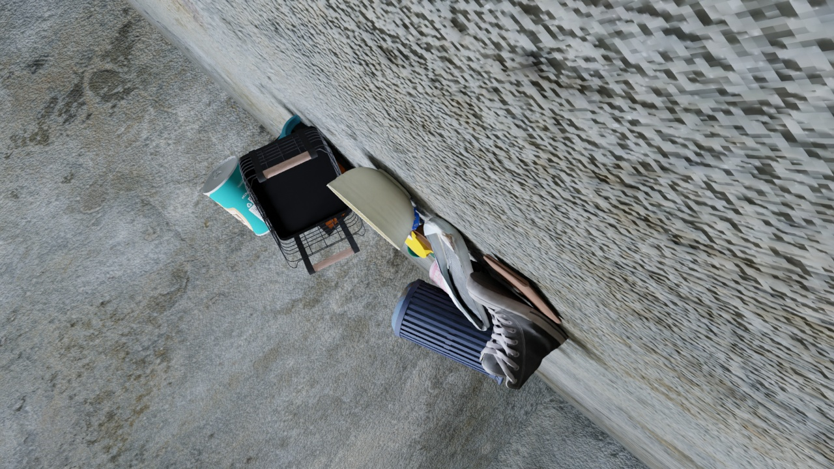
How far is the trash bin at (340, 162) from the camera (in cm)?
127.0
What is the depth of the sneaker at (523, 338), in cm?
89.3
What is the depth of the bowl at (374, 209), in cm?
92.7
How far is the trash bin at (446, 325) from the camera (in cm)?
122.1
